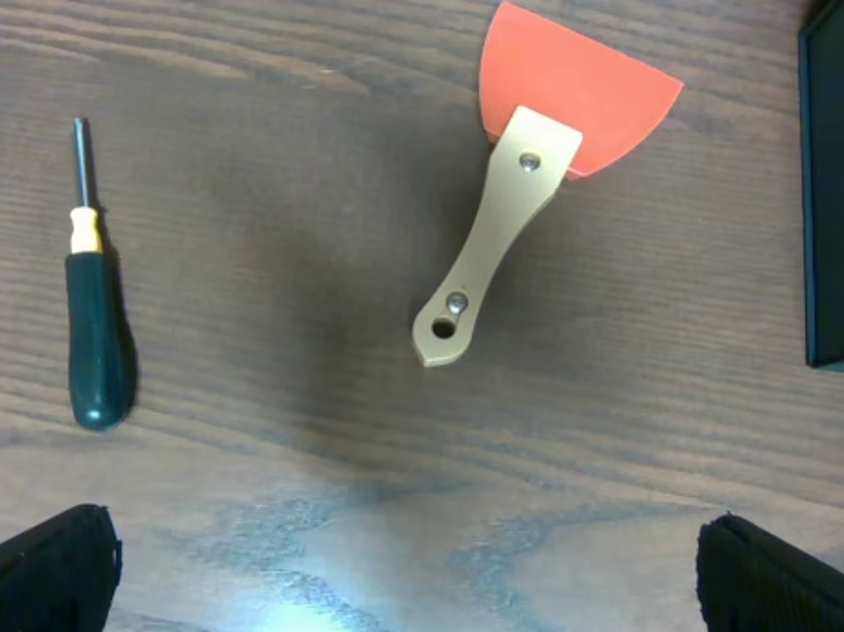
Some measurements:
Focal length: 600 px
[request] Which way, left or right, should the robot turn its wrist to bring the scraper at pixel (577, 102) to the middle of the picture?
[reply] right
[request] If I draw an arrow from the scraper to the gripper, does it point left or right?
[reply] left
